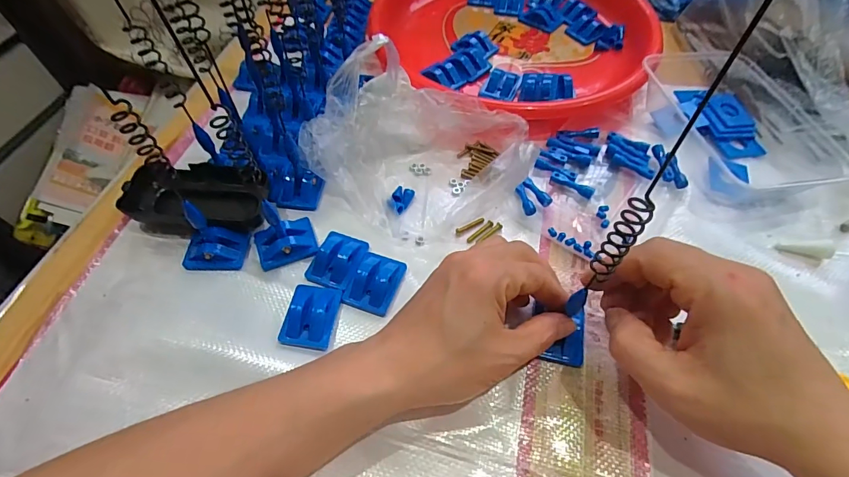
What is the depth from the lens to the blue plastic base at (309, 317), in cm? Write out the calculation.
Opposite edges: (318, 286), (302, 348)
True size across the line of sight: about 4.4 cm
Apparent size = sqrt((318 - 302)^2 + (348 - 286)^2) = 64 px
Focal length: about 420 px
Distance from the camera = focal length * true size / apparent size = 420 * 4.4 / 64 = 28.9 cm
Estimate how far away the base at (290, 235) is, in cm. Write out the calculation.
Opposite edges: (266, 200), (266, 271)
True size across the line of sight: about 5.1 cm
Apparent size = 271 - 200 = 71 px
Distance from the camera = focal length * true size / apparent size = 420 * 5.1 / 71 = 30.2 cm
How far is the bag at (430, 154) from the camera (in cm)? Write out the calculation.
Opposite edges: (326, 98), (508, 208)
True size across the line of sight: about 17.2 cm
Apparent size = sqrt((508 - 326)^2 + (208 - 98)^2) = 213 px
Distance from the camera = focal length * true size / apparent size = 420 * 17.2 / 213 = 33.9 cm
